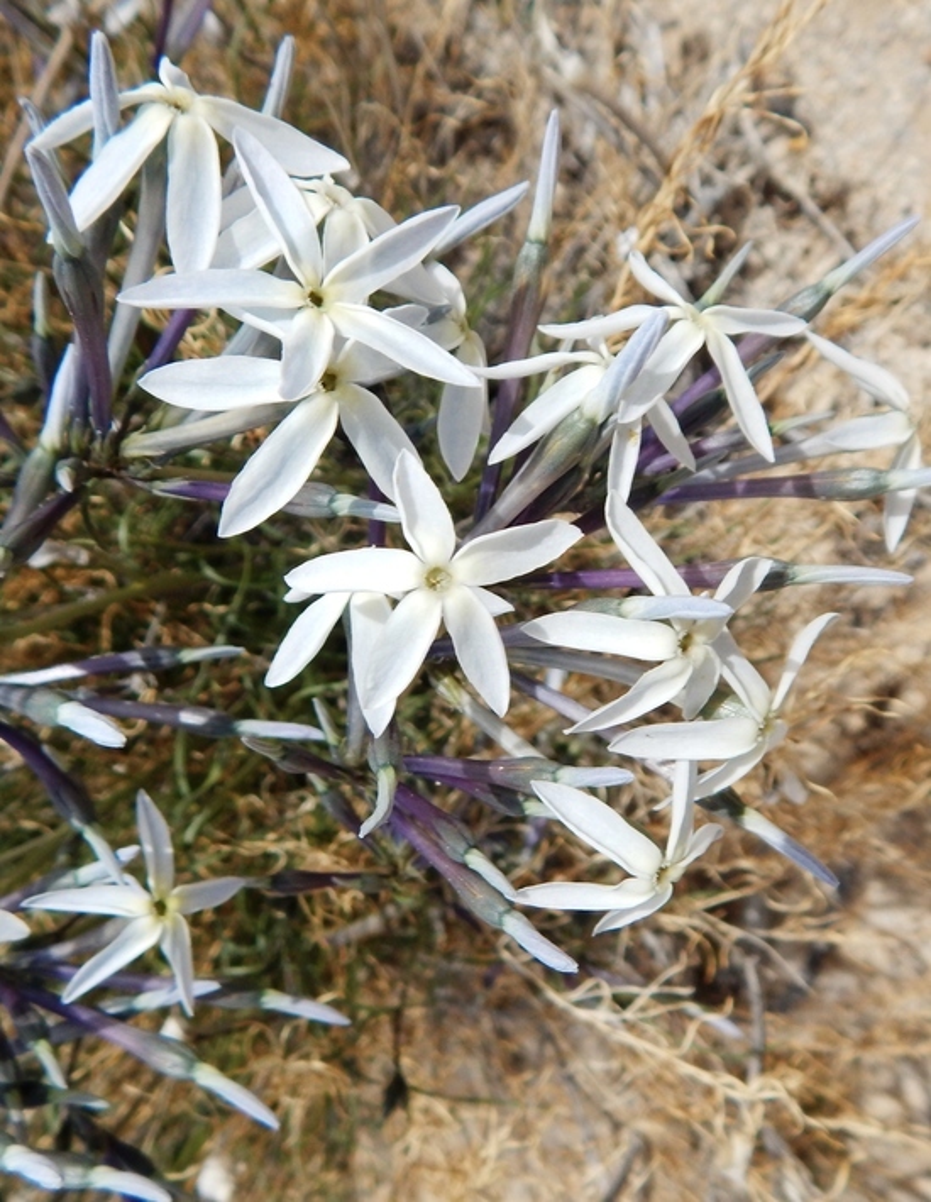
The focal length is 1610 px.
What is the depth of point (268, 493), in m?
0.114
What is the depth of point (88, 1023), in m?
0.142
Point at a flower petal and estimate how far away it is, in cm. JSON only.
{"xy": [215, 290], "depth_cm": 11.1}
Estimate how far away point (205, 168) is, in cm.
11.7
